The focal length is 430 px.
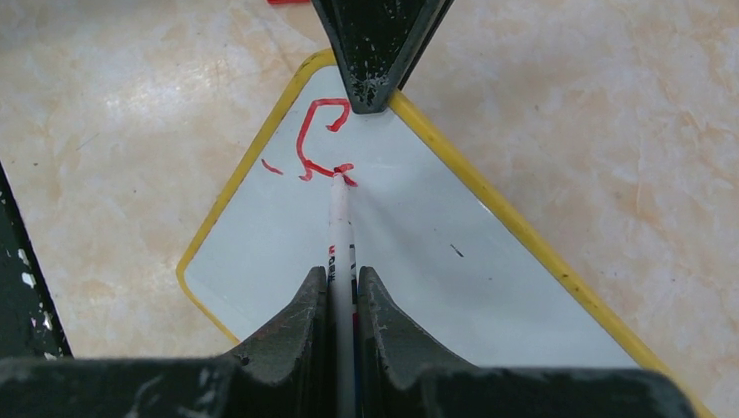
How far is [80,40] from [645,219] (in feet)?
1.543

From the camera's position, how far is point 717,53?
392 millimetres

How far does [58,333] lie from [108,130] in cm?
14.8

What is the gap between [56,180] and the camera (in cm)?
30.1

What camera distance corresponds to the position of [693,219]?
0.377 meters

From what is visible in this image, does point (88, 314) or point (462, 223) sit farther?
point (88, 314)

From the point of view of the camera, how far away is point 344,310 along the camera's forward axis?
0.386ft

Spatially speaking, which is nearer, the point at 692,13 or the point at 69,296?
the point at 69,296

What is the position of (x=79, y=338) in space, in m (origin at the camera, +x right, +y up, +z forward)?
(-0.205, -0.092, 0.296)

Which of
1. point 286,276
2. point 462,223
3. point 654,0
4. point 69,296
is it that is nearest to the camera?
point 462,223

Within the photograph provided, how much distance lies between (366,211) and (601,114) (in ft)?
0.919

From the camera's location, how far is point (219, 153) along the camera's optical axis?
320mm

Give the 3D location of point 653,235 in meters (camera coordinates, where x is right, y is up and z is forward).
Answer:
(0.241, -0.023, 0.370)

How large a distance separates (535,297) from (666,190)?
27.8 cm

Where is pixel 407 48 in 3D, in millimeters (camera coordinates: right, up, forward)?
(12, 51, 138)

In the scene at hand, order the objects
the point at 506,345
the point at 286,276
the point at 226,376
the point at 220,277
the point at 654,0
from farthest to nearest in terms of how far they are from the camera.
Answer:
the point at 654,0
the point at 220,277
the point at 286,276
the point at 506,345
the point at 226,376

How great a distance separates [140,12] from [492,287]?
1.044 ft

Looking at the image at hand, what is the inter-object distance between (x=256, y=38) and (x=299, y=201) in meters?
0.190

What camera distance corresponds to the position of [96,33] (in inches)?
12.33

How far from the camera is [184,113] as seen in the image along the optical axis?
1.045ft

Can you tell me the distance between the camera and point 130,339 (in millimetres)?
301

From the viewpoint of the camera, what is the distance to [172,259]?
1.015 ft

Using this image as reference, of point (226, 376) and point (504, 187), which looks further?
point (504, 187)
